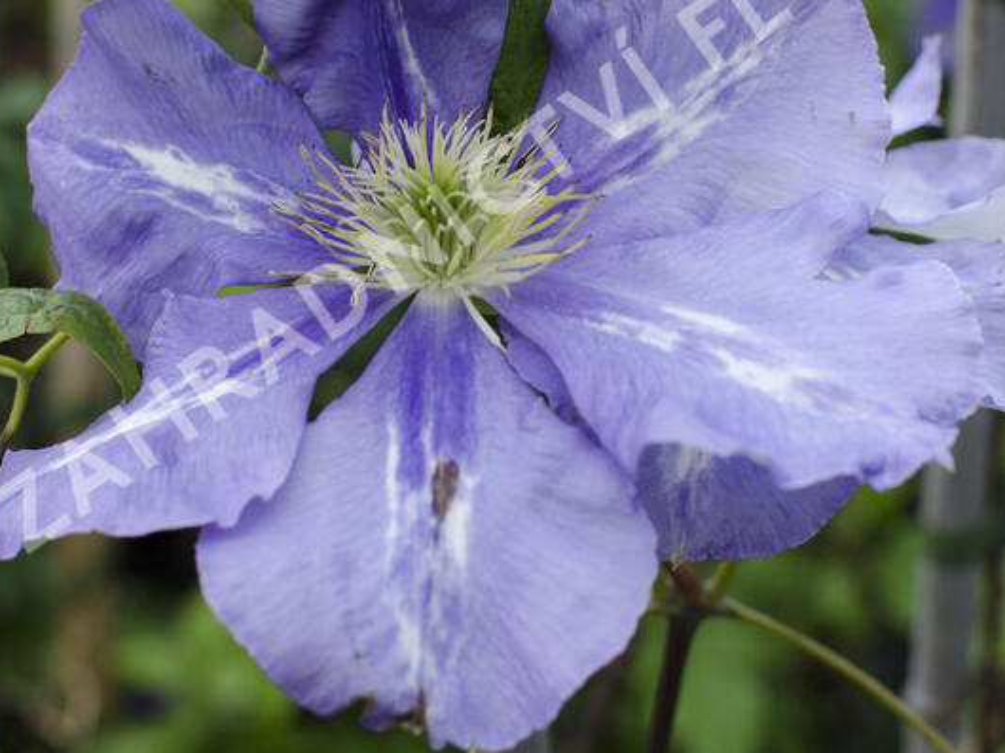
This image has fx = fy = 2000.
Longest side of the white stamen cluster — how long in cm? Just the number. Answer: 4.4
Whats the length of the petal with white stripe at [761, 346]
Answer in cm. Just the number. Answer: 6.3
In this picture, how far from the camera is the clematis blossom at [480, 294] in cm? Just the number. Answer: 28.7
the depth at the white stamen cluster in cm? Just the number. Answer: 29.3
